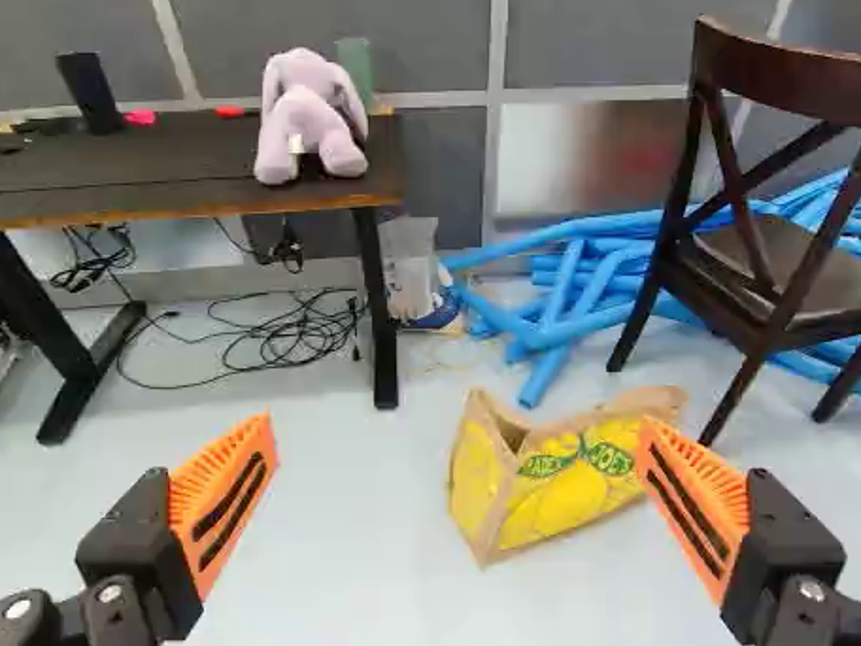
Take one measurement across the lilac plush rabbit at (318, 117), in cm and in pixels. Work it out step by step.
Real size: about 22.5 cm
Edges: (261, 117), (367, 117)
Apparent size = 367 - 261 = 106 px
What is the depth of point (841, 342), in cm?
127.5
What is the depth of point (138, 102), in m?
1.20
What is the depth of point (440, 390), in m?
1.33
